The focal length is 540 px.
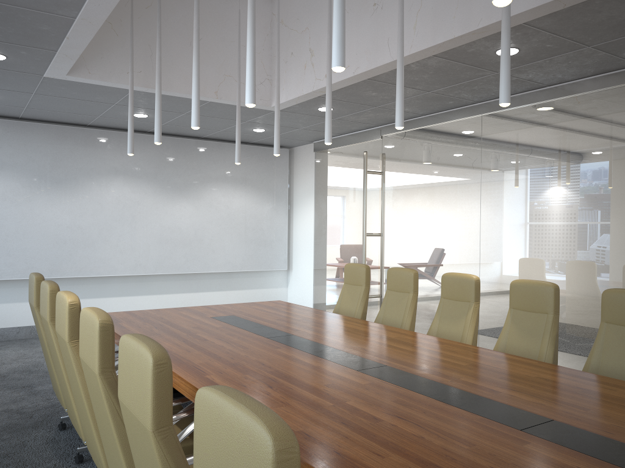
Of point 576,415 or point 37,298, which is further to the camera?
point 37,298

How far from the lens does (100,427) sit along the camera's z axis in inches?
110

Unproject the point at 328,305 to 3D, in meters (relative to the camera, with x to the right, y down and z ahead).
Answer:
(0.30, 1.33, 10.05)

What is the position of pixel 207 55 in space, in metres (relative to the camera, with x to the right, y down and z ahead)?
(-1.34, -2.29, 6.93)

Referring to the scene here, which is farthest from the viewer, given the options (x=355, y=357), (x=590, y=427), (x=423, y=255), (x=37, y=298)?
(x=423, y=255)

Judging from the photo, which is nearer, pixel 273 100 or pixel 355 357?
pixel 355 357

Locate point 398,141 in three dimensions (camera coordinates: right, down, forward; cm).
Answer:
(134, -145, 848)

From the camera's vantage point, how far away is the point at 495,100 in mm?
6908

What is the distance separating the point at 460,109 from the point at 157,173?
5.29m

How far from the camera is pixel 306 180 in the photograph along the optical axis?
10.8 metres

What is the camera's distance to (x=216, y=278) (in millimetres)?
10476

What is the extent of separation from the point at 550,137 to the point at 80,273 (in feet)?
24.0

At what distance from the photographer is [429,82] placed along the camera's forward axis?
6175 mm

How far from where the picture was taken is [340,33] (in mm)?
2746

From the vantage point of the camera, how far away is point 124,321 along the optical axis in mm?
5237

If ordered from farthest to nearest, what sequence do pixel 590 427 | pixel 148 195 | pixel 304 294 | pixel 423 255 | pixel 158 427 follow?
pixel 304 294 → pixel 148 195 → pixel 423 255 → pixel 590 427 → pixel 158 427

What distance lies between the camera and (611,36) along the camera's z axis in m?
4.67

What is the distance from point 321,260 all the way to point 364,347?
19.8 ft

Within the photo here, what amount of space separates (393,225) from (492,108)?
241 cm

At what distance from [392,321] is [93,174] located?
5867 millimetres

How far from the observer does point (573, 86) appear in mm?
6038

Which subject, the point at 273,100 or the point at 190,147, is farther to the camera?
the point at 190,147

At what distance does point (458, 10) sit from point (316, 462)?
400cm
